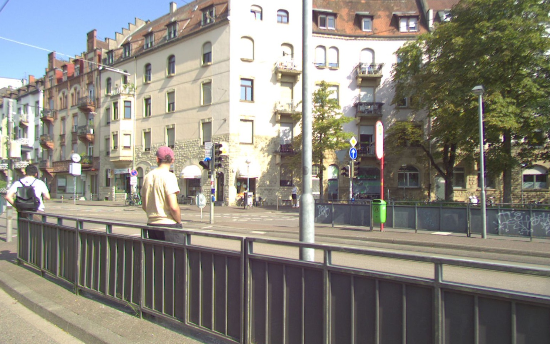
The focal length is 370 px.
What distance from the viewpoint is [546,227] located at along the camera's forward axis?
9720mm

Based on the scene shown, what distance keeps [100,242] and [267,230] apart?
5.28m

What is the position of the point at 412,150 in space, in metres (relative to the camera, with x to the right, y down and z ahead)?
(12.29, -1.81, 33.81)

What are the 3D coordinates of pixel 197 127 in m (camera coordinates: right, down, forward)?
(-6.96, -3.82, 32.72)

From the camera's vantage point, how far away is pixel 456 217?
10.9 metres

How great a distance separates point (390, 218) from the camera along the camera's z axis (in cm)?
1205

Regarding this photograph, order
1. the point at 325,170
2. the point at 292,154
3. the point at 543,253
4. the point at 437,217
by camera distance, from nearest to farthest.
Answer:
the point at 543,253, the point at 437,217, the point at 325,170, the point at 292,154

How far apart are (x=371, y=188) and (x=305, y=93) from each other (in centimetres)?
3218

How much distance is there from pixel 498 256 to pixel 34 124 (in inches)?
2484

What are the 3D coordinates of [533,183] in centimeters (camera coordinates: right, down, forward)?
(2206, 101, 3271)

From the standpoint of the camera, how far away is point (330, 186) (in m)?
33.3

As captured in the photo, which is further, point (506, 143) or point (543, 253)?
point (506, 143)

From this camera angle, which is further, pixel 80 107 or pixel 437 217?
pixel 80 107

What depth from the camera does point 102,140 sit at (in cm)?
4247

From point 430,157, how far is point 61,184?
4481 cm

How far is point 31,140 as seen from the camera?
5491cm

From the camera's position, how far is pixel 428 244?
31.2 feet

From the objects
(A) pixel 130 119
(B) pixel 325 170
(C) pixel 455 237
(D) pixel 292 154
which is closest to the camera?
(C) pixel 455 237

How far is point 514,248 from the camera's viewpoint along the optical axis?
8621 mm

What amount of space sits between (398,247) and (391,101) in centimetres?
2684

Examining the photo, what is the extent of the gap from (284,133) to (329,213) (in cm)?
1976

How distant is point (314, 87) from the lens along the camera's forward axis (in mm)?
2708

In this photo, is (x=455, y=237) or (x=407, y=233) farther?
(x=407, y=233)
